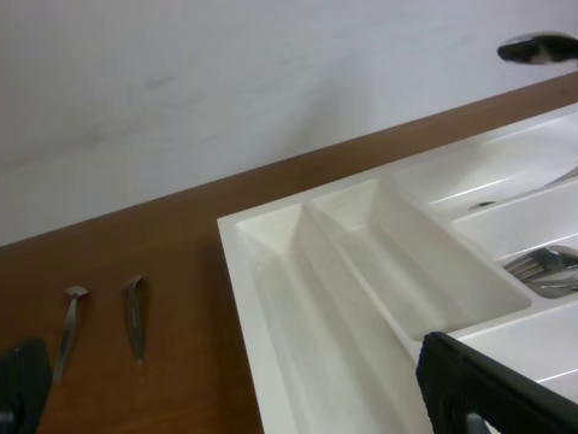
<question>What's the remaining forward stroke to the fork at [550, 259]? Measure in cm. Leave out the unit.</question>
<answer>18.2</answer>
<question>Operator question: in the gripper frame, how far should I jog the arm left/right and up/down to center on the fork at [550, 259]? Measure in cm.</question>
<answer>right 24.0; down 8.6</answer>
